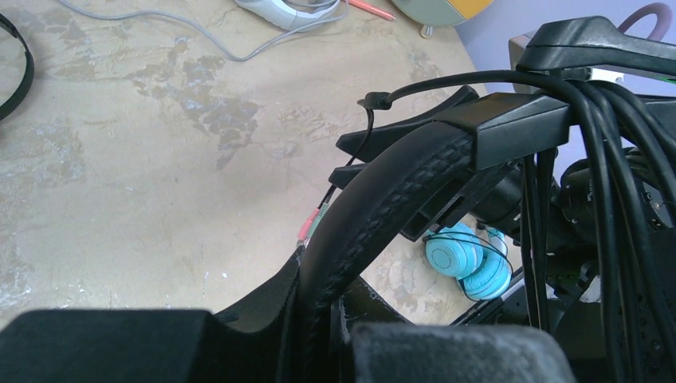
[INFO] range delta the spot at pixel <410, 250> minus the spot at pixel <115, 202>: 151 millimetres
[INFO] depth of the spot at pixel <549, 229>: 272 millimetres
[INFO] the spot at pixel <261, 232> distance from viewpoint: 467 millimetres
